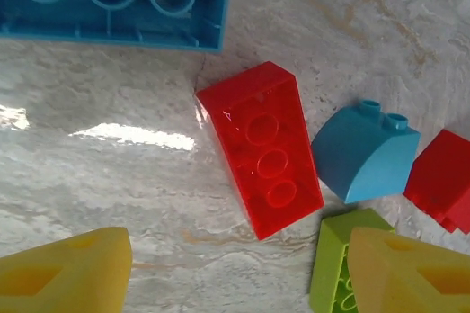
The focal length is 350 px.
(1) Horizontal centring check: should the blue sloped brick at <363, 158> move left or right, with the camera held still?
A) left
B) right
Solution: A)
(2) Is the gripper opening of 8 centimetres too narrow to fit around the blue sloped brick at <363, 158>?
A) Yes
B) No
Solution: B)
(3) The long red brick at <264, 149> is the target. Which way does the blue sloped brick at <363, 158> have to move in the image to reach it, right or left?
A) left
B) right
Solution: A)
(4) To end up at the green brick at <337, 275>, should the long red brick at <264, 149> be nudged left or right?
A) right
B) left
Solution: A)
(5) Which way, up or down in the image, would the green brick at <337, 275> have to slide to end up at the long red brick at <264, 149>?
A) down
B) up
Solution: B)
